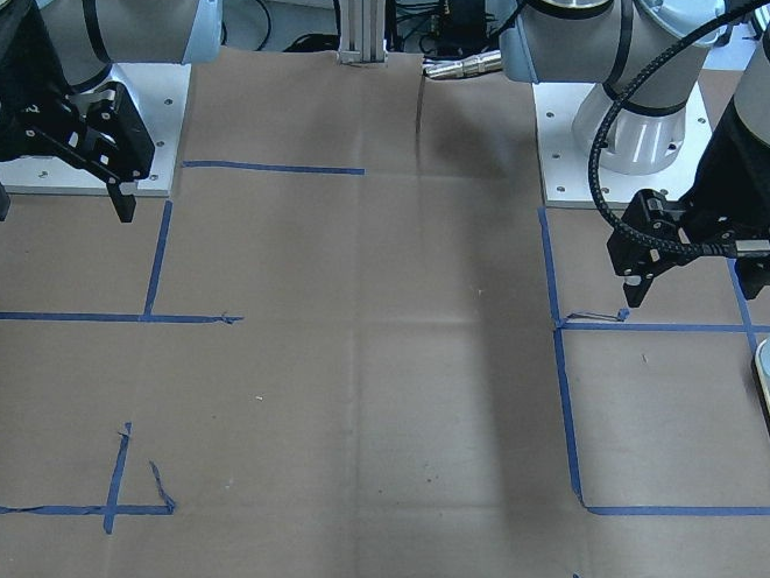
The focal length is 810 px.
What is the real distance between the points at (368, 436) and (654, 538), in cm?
32.5
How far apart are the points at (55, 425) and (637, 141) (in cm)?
79.6
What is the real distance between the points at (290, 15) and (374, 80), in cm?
131.8
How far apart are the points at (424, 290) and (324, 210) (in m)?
0.18
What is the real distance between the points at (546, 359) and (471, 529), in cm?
23.4
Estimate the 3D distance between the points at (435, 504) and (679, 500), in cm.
26.5
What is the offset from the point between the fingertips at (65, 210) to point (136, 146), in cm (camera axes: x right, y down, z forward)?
7.4, -2.8, -6.3
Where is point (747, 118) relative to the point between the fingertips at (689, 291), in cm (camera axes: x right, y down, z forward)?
-2.2, -7.7, -16.5
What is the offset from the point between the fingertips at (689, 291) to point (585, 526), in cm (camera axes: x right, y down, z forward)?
-3.0, 21.8, 23.9
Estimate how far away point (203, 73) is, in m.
1.17
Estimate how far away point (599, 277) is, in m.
1.03
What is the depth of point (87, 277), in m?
0.99
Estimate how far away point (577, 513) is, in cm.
86.5
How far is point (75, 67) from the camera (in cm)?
97.0
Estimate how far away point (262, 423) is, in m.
0.90
